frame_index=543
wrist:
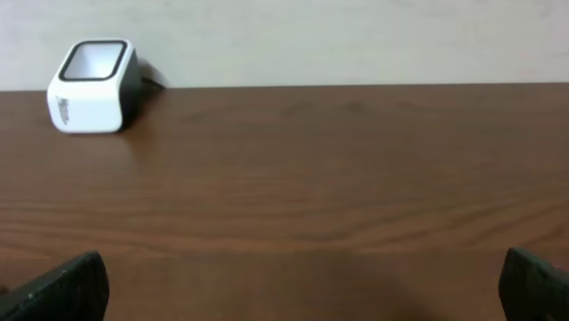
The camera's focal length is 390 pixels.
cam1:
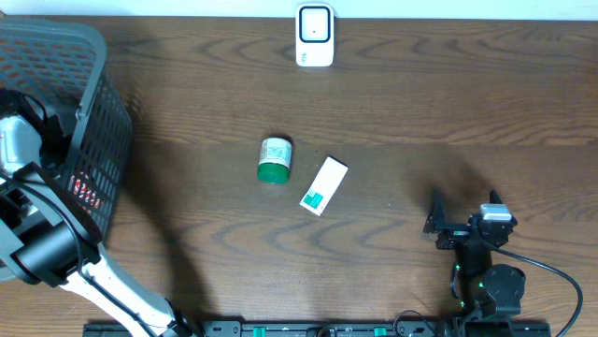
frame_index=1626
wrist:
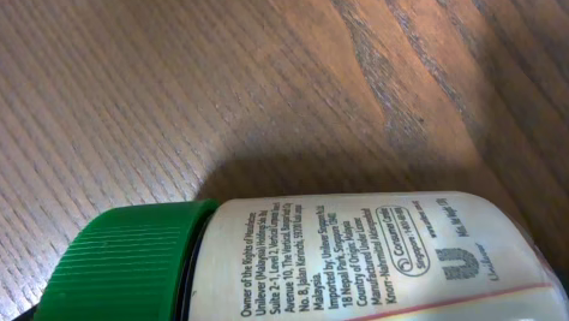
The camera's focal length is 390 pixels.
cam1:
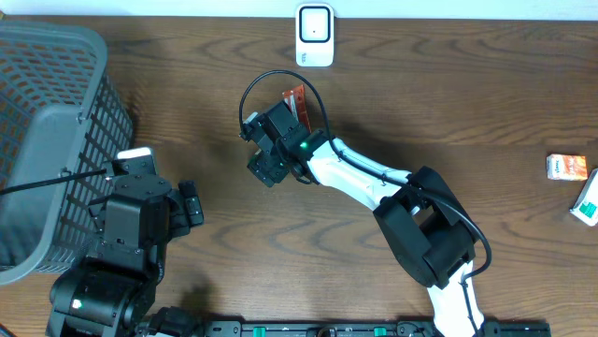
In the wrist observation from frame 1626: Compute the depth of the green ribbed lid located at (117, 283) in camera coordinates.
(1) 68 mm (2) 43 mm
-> 1
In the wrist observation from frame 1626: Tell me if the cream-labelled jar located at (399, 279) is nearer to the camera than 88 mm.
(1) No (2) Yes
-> 2
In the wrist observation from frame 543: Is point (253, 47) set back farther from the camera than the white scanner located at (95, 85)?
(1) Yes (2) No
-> 1
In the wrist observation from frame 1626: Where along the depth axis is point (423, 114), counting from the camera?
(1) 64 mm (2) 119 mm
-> 2
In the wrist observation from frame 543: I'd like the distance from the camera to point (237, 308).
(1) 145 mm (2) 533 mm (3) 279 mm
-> 3
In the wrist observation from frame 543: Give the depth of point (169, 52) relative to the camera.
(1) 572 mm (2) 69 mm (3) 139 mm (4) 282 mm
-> 1
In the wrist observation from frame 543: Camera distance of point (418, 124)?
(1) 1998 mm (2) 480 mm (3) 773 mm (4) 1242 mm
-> 2
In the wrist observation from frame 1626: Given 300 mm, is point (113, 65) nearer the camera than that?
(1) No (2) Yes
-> 2
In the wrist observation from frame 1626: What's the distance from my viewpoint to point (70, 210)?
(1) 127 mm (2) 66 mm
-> 1
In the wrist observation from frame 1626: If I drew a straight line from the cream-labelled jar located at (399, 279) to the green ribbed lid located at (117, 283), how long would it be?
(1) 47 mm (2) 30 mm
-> 1
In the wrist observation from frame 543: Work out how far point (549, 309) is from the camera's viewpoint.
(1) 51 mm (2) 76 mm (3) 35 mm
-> 2
